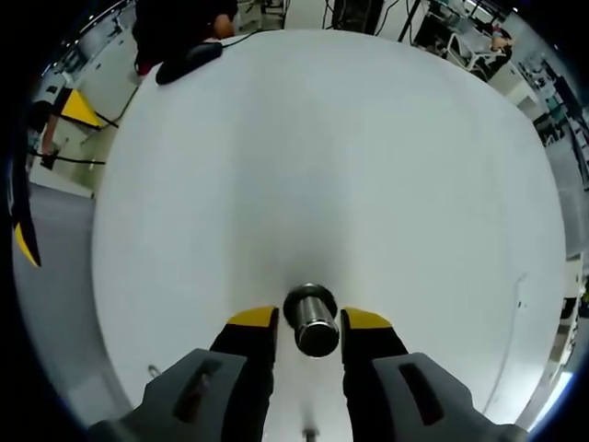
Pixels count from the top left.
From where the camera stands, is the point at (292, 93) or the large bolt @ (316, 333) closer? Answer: The large bolt @ (316, 333)
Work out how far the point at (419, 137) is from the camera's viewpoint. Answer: 164 millimeters
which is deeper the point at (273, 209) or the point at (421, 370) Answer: The point at (273, 209)
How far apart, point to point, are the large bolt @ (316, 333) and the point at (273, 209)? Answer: 98 millimeters
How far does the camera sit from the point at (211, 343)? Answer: 126 millimeters
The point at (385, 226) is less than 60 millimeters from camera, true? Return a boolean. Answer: False
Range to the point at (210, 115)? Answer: 164 millimeters
